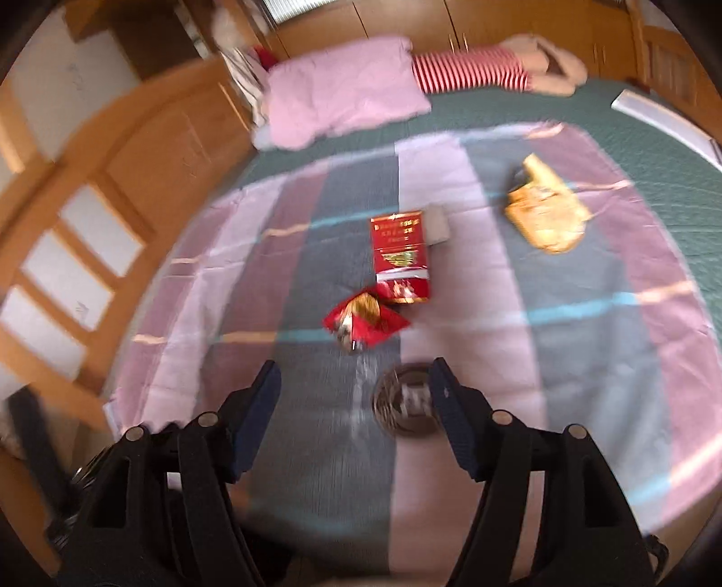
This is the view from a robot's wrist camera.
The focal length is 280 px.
**Question:** Which is nearer in depth, the red-and-white striped soft toy at x=469, y=68 or the small round dark lid at x=406, y=407?
**Answer:** The small round dark lid.

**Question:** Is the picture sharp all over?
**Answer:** No, it's rather soft and blurred in places.

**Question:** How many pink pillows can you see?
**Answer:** There is one pink pillow.

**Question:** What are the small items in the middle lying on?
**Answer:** They are lying on a striped cloth in grey, pink and mauve with thin blue and orange bands.

